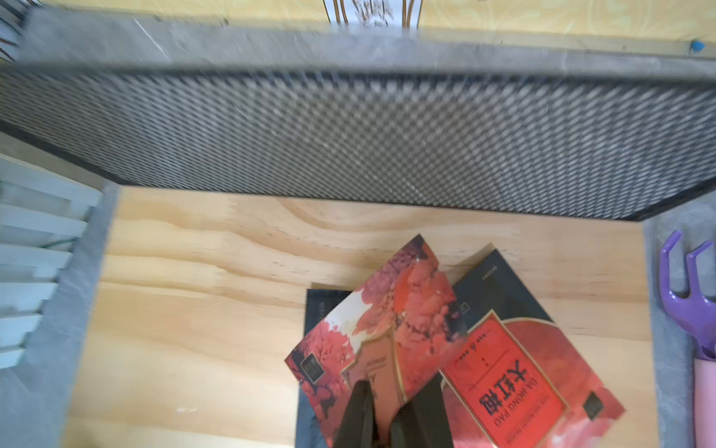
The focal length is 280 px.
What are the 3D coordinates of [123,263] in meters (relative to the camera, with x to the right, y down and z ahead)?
(-0.131, 0.021, 0.167)

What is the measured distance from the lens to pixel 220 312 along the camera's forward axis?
153mm

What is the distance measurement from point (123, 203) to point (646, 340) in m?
0.29

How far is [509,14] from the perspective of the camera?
345mm

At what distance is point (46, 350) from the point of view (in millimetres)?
336

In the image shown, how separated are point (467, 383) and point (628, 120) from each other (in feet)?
0.35

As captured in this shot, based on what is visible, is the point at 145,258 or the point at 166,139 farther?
the point at 145,258

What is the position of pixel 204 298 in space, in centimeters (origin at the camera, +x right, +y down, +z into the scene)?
(-8.2, 3.8, 15.7)

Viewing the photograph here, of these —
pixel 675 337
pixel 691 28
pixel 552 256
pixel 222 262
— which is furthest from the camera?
pixel 691 28

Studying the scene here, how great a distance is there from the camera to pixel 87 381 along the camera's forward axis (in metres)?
0.15

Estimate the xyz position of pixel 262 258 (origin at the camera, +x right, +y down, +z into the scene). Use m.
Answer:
(-0.051, 0.018, 0.157)

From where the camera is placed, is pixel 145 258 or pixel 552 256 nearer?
pixel 552 256

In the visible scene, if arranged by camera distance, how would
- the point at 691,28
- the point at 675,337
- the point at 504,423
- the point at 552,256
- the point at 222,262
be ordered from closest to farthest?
the point at 504,423, the point at 552,256, the point at 222,262, the point at 675,337, the point at 691,28

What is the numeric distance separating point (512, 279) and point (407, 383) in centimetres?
8.8

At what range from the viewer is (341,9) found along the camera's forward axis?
37.9cm

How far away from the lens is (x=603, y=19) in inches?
12.89

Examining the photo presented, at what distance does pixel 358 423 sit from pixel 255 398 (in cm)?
9.5

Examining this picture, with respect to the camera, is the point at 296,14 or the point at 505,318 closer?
the point at 505,318

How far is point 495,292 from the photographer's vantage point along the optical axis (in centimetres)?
13.4

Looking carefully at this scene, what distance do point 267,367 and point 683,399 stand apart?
0.39m

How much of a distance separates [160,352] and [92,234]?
0.996 feet

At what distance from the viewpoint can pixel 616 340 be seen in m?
0.13

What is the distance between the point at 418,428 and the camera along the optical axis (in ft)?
0.21
